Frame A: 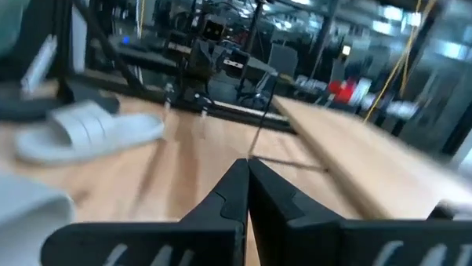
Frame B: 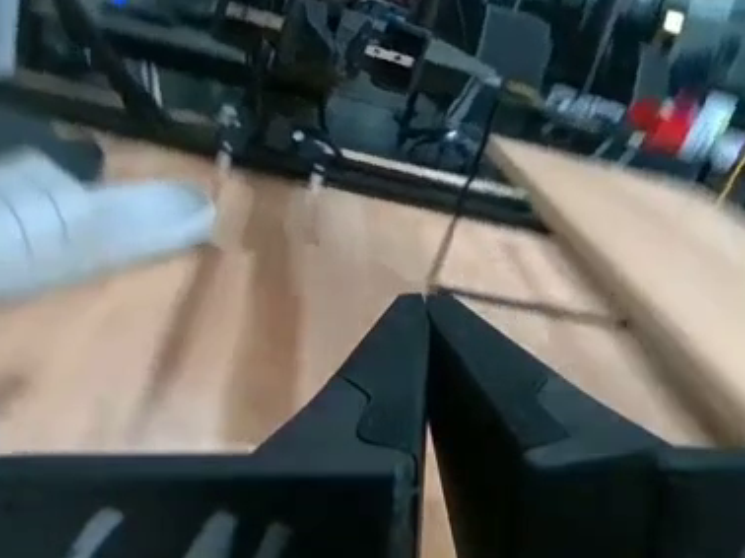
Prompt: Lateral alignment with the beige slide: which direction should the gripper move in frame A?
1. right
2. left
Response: 2

